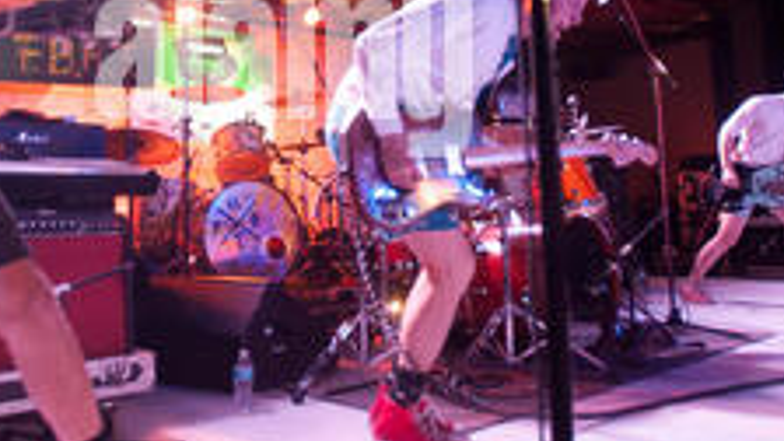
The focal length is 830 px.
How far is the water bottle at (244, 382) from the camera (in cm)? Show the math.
Edges: (243, 347), (243, 410)
Real size ≈ 29.3 cm
Apparent size = 410 − 347 = 63 px
Distance from the camera = focal length × real size ÷ apparent size = 830 × 29.3 ÷ 63 = 386.0 cm
